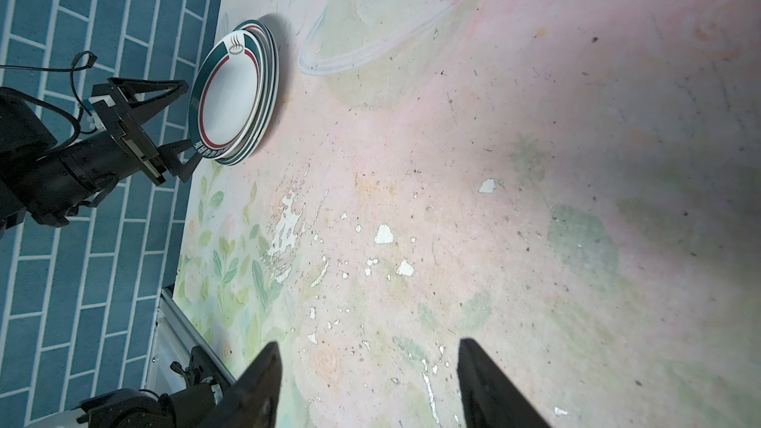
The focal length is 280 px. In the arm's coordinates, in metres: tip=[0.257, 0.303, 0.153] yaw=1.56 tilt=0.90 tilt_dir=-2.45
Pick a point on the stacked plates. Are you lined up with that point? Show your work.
Stacked plates: at (232, 96)
Spot straight below the gripper: (490, 295)
Error right in the picture ≈ -0.358 m
Error up in the picture ≈ 0.246 m
Picture right, in the arm's axes = (cos(yaw), sin(yaw)) = (cos(1.56), sin(1.56)) = (0.011, 1.000)
Picture up, in the arm's axes = (-sin(yaw), cos(yaw)) = (-1.000, 0.011)
Move = error right × picture right + error up × picture up = -0.358 × (0.011, 1.000) + 0.246 × (-1.000, 0.011) = (-0.250, -0.355) m
Target = tip + move = (0.257, 0.303) + (-0.250, -0.355) = (0.007, -0.052) m
Distance to move = √((-0.250)² + (-0.355)²) = 0.434 m
Lined up (within 0.02 m)? 0.434 ≥ 0.02, so no
